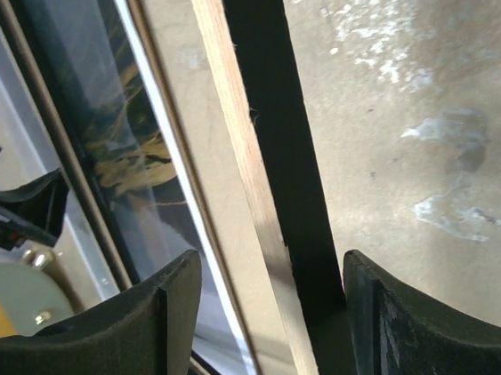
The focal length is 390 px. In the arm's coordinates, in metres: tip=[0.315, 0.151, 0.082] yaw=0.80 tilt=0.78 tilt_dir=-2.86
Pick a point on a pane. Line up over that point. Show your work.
Pane: pixel (474, 96)
Spot straight below the gripper: (362, 194)
Gap right in the image ≈ 0.041 m
Gap up in the image ≈ 0.055 m
Image right, in the arm's axes = (cos(yaw), sin(yaw)) = (cos(0.80), sin(0.80)) = (0.697, 0.717)
Image up, in the arm's axes = (-sin(yaw), cos(yaw)) = (-0.717, 0.697)
Move = gap right × image right + gap up × image up = 0.041 × (0.697, 0.717) + 0.055 × (-0.717, 0.697) = (-0.011, 0.068) m
New position = tip + move = (0.315, 0.151) + (-0.011, 0.068) = (0.304, 0.219) m
Length of the move = √((-0.011)² + 0.068²) = 0.069 m
Lined up already (within 0.02 m)? 0.069 ≥ 0.02, so no
